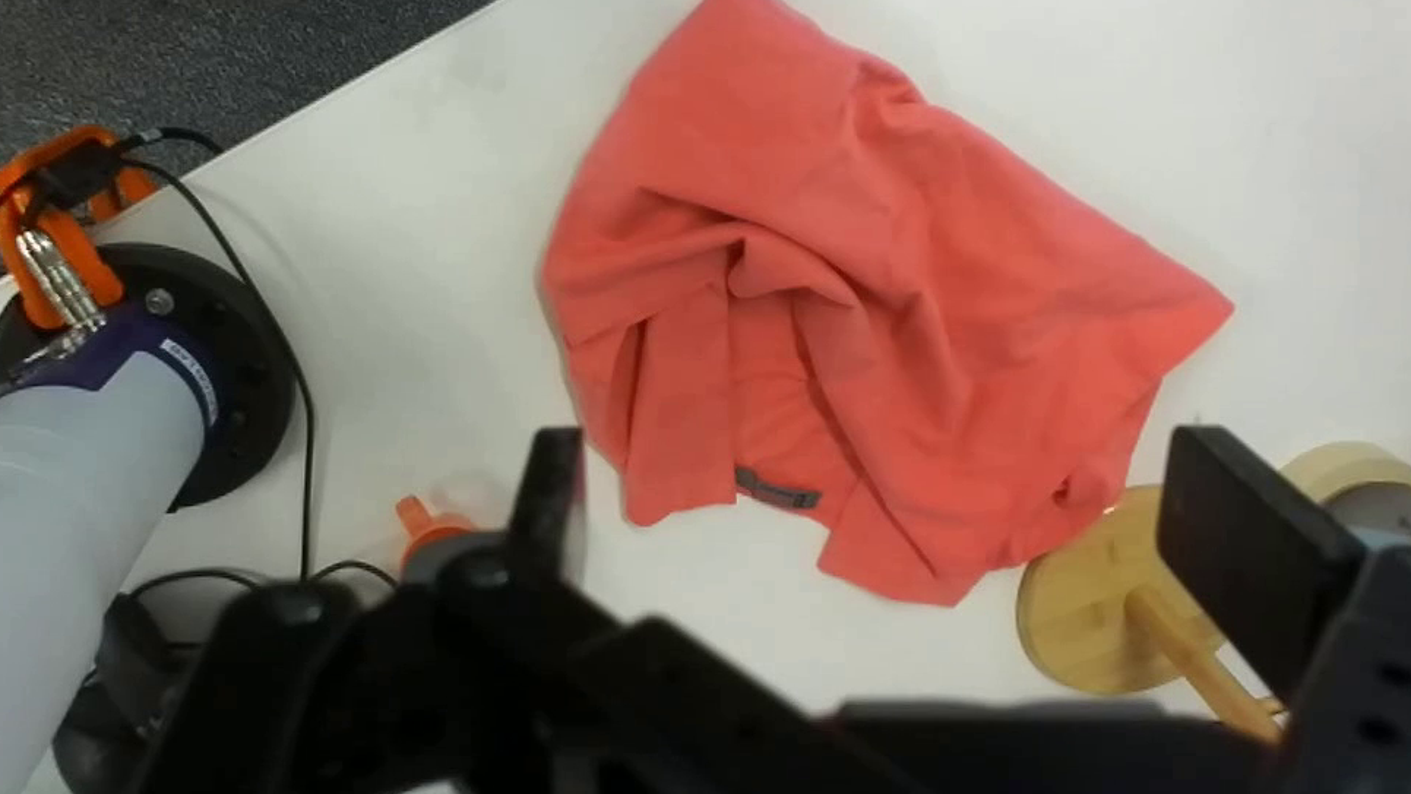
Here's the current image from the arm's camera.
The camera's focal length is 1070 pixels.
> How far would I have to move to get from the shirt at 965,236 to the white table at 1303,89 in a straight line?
21.9 centimetres
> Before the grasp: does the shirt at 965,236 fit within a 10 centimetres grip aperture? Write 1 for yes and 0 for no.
0
